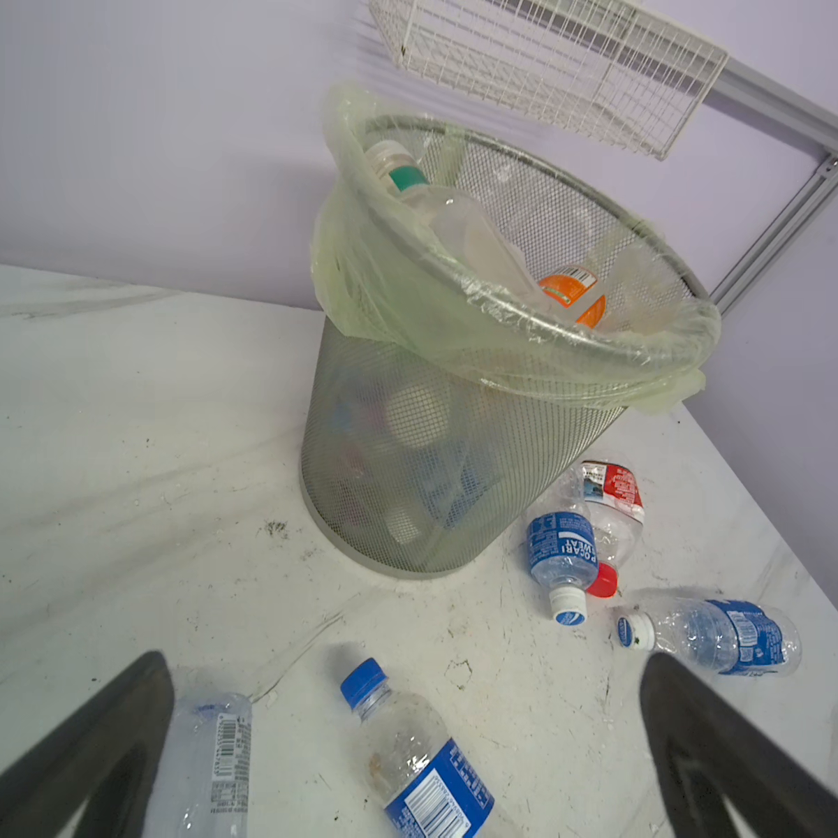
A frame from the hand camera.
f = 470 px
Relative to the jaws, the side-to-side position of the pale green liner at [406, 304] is 0.003 m to the left.
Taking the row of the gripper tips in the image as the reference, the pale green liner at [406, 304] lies above it.
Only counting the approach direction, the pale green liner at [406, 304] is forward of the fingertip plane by 0.178 m.
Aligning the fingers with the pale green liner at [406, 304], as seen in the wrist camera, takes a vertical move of 0.025 m up.
